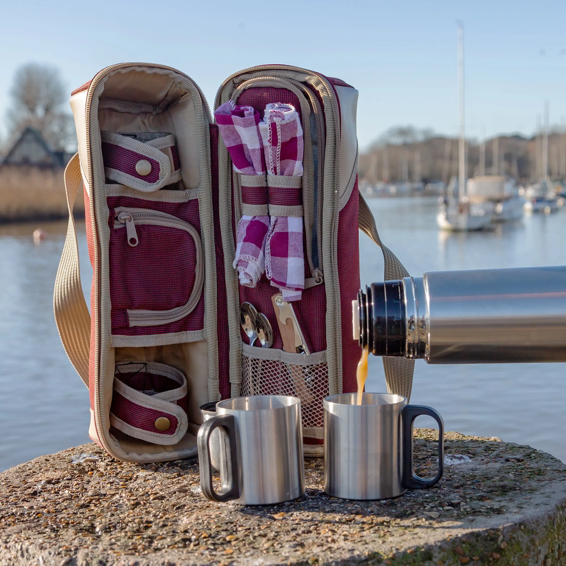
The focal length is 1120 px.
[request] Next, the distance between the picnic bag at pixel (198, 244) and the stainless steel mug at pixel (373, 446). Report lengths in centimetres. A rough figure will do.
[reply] 29 cm
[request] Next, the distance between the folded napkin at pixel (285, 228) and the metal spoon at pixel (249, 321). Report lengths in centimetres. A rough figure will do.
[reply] 10 cm
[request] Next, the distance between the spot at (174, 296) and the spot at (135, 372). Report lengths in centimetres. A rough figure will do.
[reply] 9 cm
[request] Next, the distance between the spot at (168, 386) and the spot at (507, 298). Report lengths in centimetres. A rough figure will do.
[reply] 40 cm
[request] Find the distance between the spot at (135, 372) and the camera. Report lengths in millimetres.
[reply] 1090 mm
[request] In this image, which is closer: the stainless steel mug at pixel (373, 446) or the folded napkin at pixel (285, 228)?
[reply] the stainless steel mug
